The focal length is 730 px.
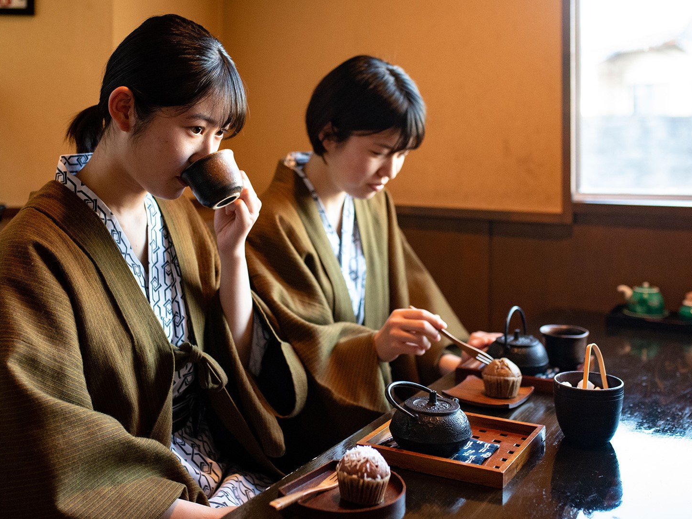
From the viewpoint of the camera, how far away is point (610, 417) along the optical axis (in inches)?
50.9

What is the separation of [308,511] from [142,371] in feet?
1.74

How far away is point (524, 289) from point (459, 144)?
605mm

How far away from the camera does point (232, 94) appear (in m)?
1.42

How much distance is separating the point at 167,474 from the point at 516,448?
0.61 m

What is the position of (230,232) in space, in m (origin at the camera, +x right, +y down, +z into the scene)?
(-0.25, -0.06, 1.60)

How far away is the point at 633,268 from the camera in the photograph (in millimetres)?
2565

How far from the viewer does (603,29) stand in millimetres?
2599

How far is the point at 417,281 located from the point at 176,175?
3.90 ft

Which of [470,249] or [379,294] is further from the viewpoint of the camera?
[470,249]

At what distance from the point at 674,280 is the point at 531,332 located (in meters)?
0.65

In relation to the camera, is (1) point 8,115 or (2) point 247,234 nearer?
(2) point 247,234

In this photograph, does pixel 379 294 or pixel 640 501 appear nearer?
pixel 640 501

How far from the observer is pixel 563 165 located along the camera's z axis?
2643 millimetres

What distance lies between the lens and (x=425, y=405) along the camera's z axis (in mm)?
1248

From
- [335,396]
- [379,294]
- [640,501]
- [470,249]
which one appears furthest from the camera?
[470,249]

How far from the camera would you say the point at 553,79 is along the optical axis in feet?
8.58

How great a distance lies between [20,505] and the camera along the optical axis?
3.74ft

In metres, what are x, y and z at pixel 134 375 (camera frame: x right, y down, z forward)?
(-0.41, 0.22, 1.39)

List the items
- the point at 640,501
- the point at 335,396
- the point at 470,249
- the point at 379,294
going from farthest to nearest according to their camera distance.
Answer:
the point at 470,249 > the point at 379,294 > the point at 335,396 > the point at 640,501

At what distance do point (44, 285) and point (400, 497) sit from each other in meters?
0.71

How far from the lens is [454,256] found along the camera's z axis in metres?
2.90

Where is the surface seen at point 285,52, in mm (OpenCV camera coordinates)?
(-259, -889, 3132)
